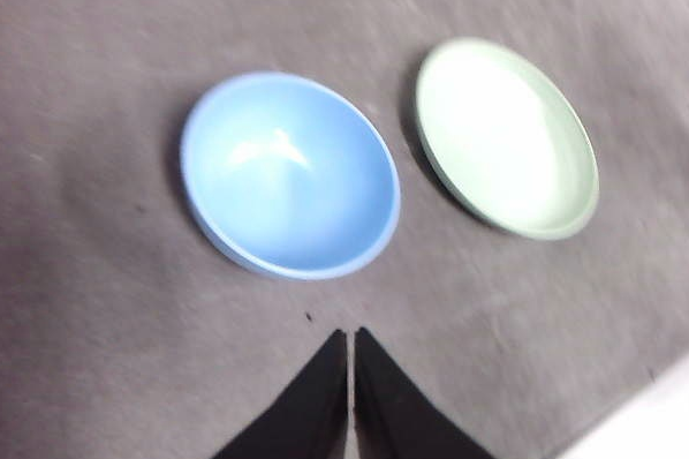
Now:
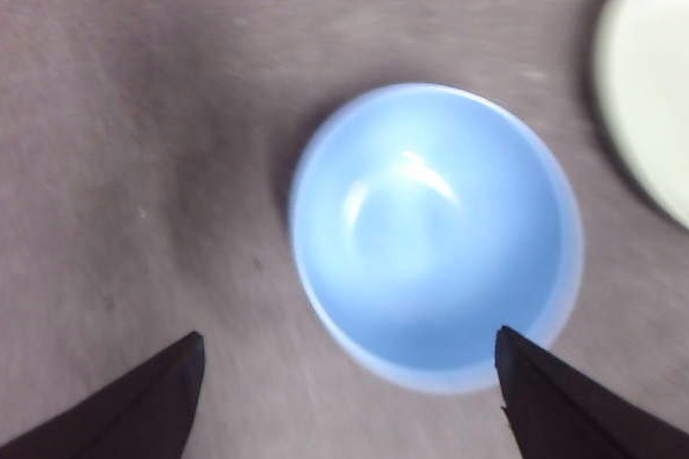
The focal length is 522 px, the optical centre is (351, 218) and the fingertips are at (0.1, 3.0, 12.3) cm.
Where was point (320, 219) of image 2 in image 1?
[204, 166]
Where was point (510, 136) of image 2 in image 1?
[356, 127]
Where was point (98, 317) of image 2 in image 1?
out of view
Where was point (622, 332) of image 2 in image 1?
[436, 288]
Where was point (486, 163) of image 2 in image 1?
[337, 144]
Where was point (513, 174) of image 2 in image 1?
[356, 156]
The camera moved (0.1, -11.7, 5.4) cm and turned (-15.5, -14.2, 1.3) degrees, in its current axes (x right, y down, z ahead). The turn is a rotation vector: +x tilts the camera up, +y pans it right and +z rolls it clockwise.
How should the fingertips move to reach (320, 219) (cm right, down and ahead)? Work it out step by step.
Match in image 1: (204, 166)
Lens distortion: small
Without the rotation = (204, 166) rotated by (15.5, 14.2, -1.3) degrees = (330, 22)
Parallax in y = 22 − 219 = -197 px
Pixels from centre = 22 − 218 = -196 px
Depth = (focal length × move down − pixels from centre × move ahead) ÷ parallax = (522 × (-11.7) − (-196) × 5.4) ÷ (-197) = (-6107.4 − (-1058.4)) ÷ (-197) = -5049 ÷ (-197) = 25.6 cm
Right of the camera = (x − centre x) × depth ÷ focal length = (320 − 351) × 25.6 ÷ 522 = -1.5 cm
Down from the camera = (y − centre y) × depth ÷ focal length = (219 − 218) × 25.6 ÷ 522 = 0.0 cm
From the fingertips = (right, down, depth) − fingertips = (-1.5, 0.0, 25.6) − (0.1, 3.0, 12.3) = (-1.6, -3.0, 13.3) cm
If I closed now, would that point be between the fingertips? no
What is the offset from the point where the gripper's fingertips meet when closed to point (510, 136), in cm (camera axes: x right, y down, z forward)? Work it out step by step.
Match in image 1: (356, 127)
Lens distortion: small
Without the rotation = (356, 127) rotated by (15.5, 14.2, -1.3) degrees = (492, -39)
Parallax in y = -39 − 136 = -175 px
Pixels from centre = -39 − 218 = -257 px
Depth = (focal length × move down − pixels from centre × move ahead) ÷ parallax = (522 × (-11.7) − (-257) × 5.4) ÷ (-175) = (-6107.4 − (-1387.8)) ÷ (-175) = -4719.6 ÷ (-175) = 27.0 cm
Right of the camera = (x − centre x) × depth ÷ focal length = (510 − 351) × 27.0 ÷ 522 = 8.2 cm
Down from the camera = (y − centre y) × depth ÷ focal length = (136 − 218) × 27.0 ÷ 522 = -4.2 cm
From the fingertips = (right, down, depth) − fingertips = (8.2, -4.2, 27.0) − (0.1, 3.0, 12.3) = (8.1, -7.2, 14.7) cm
If I closed now, would that point be between the fingertips? no
